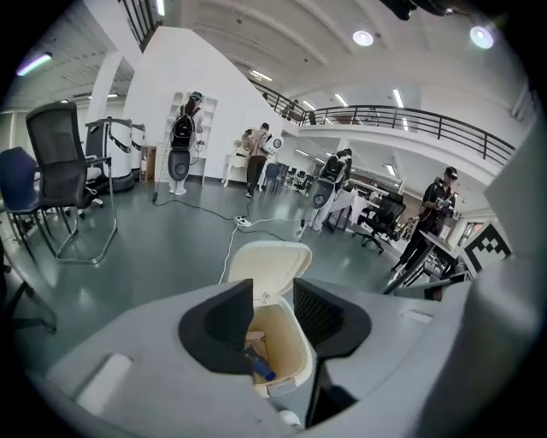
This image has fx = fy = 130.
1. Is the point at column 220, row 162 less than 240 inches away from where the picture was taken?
yep
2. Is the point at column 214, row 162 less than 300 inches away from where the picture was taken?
yep
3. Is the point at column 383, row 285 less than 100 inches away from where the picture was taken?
yep
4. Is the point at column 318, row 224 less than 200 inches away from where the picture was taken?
yep
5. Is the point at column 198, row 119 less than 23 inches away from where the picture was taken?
nope
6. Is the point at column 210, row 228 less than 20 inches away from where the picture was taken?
nope
